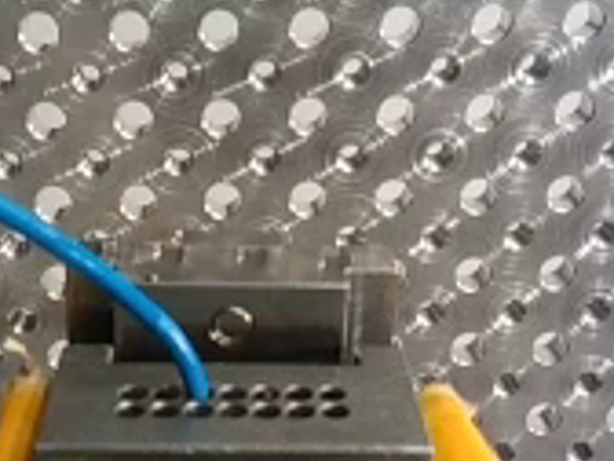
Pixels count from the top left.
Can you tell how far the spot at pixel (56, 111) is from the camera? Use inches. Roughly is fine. 10 in.
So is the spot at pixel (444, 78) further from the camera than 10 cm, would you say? Yes.
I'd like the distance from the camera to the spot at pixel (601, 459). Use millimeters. 289 mm.
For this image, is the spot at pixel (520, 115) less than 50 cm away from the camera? Yes.
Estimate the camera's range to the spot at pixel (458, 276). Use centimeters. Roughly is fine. 27 cm.
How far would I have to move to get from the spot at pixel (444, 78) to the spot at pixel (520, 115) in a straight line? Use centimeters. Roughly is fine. 2 cm.
